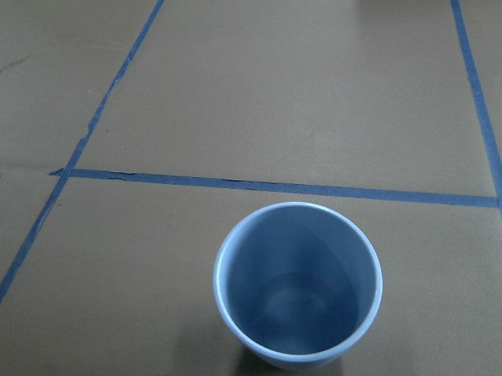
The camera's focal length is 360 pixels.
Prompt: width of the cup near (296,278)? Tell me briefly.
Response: Best guess: 7.8 centimeters.

